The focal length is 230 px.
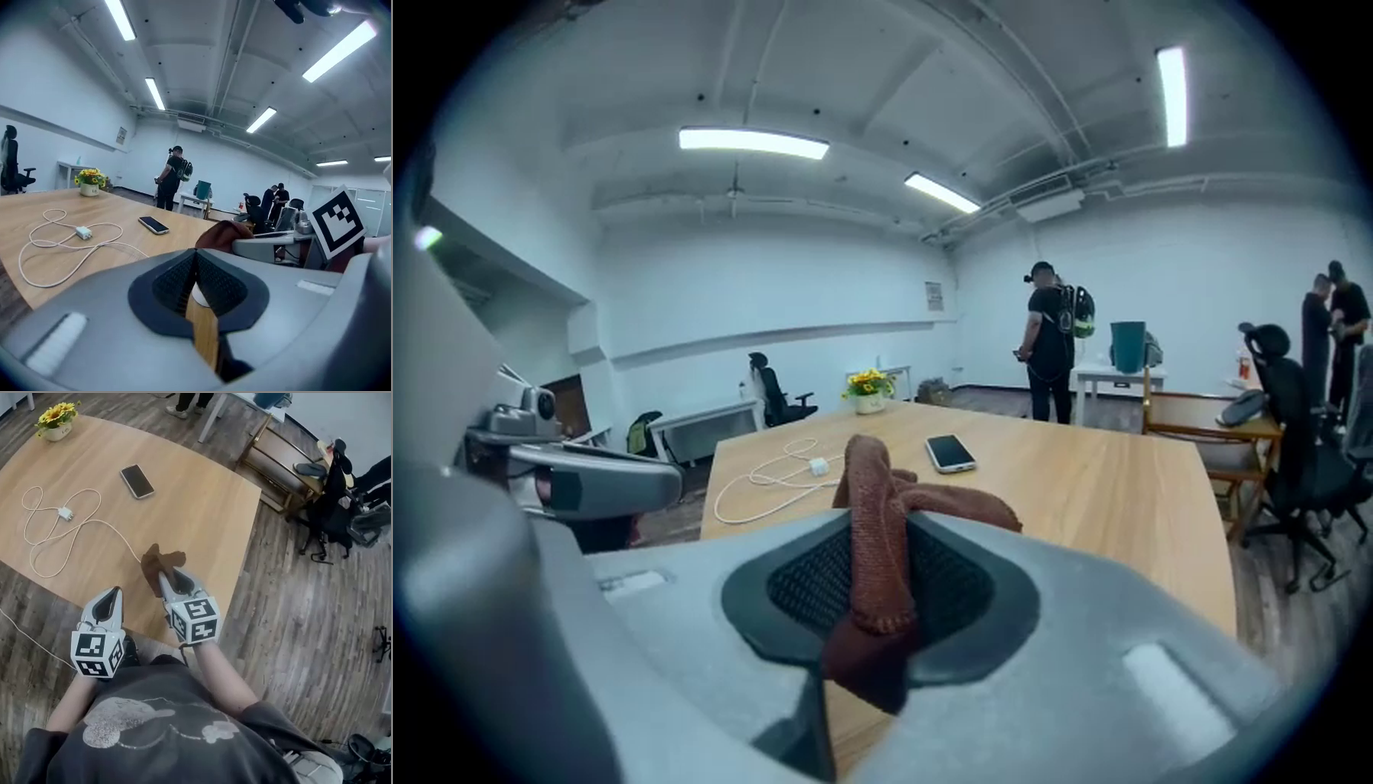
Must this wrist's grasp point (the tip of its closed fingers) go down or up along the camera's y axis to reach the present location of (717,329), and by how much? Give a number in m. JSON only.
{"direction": "up", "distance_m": 0.793}

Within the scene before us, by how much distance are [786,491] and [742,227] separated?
130.99 inches

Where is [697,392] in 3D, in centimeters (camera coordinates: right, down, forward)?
(-217.8, -1.2, 223.8)

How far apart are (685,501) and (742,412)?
1.259 metres

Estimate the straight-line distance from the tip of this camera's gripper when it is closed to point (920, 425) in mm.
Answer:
612

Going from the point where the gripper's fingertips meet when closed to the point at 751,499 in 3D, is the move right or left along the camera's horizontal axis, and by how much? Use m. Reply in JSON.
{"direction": "left", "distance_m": 0.254}

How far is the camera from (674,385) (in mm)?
2081

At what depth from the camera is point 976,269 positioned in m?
3.980

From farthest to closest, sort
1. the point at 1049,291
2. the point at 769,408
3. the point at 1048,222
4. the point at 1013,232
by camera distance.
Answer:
the point at 1013,232, the point at 1048,222, the point at 769,408, the point at 1049,291

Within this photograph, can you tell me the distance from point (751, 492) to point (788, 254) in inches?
124.51

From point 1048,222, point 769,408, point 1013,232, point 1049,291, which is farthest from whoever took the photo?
point 1013,232

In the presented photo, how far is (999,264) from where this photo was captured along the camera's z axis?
356.1cm

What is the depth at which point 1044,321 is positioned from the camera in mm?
1405

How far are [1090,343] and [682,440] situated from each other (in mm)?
5522

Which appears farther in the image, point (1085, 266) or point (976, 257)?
point (976, 257)

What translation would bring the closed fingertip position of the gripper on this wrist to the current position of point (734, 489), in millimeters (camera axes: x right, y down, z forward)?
(-323, 155, 322)

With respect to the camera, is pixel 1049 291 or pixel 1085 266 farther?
pixel 1085 266

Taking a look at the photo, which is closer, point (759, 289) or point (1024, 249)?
point (759, 289)

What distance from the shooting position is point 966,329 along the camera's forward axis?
4.441m

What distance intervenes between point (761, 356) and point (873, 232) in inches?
106.62

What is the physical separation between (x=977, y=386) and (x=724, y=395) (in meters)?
4.337

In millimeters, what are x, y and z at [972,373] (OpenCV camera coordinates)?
(1766, -424, 4500)

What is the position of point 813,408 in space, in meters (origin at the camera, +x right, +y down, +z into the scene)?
(-0.827, 0.183, 2.578)

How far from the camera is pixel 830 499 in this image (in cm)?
37.8

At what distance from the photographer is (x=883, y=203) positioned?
288.1 cm

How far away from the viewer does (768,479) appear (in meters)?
0.470

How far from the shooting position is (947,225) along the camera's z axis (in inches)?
130.67
